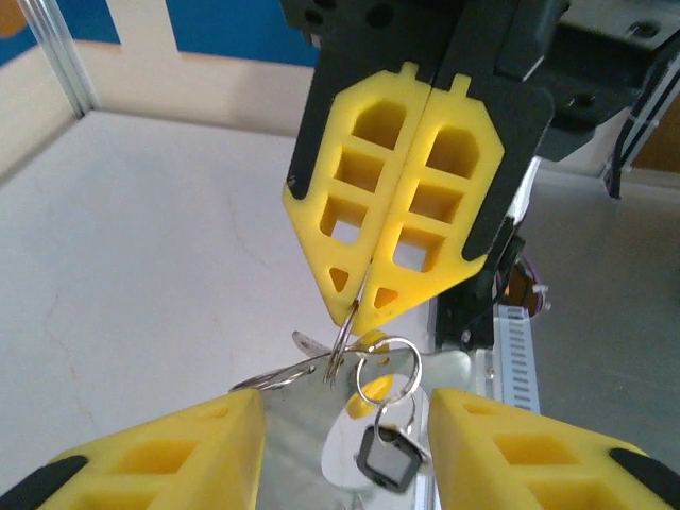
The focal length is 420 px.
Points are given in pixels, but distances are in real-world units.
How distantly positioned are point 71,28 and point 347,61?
90.6cm

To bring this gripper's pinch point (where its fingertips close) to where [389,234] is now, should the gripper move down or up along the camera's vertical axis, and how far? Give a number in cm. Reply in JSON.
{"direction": "up", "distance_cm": 4.0}

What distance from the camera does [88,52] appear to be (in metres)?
0.784

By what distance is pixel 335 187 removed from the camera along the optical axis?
98mm

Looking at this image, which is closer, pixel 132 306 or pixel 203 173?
pixel 132 306

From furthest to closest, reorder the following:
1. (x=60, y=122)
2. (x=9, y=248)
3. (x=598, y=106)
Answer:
(x=60, y=122), (x=9, y=248), (x=598, y=106)

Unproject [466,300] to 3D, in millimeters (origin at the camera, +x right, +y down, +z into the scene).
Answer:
(161, 58, 533)

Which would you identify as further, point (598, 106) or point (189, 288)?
point (189, 288)

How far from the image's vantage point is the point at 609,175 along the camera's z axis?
71.0 cm

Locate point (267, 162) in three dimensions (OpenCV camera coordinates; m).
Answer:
(-0.131, -0.164, 0.744)

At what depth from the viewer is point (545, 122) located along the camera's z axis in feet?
0.288

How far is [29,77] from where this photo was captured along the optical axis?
2.436 feet

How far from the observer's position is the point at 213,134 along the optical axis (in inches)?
31.42

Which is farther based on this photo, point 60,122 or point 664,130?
point 60,122

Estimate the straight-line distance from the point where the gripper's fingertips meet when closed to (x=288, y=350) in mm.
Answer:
420

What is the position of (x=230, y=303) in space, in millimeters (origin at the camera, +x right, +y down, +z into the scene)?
(-144, 64, 543)

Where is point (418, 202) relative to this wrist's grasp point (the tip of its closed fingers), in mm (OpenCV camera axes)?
(17, -48, 9)

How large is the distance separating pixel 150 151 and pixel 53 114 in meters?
0.234

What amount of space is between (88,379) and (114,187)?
0.347 meters

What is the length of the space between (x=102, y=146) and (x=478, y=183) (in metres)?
0.840

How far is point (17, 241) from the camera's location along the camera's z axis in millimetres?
605

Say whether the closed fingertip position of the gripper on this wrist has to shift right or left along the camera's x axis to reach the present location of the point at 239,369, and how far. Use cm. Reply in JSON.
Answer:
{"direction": "left", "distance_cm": 11.9}

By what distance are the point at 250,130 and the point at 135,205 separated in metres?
0.286

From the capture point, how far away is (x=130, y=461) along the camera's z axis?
0.066 meters

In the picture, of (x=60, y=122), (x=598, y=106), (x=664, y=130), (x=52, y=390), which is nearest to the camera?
(x=598, y=106)

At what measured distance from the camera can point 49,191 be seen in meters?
0.679
